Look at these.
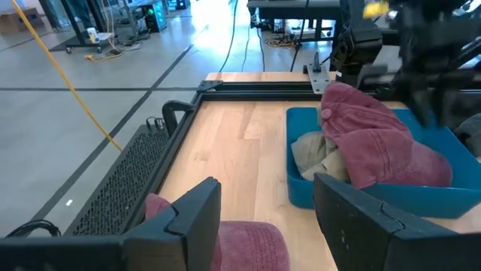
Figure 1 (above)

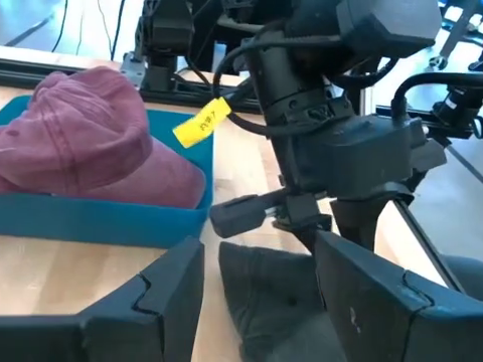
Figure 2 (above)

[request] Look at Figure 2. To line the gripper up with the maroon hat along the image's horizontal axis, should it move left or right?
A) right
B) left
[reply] B
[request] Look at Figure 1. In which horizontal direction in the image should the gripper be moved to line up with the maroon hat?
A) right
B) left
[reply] A
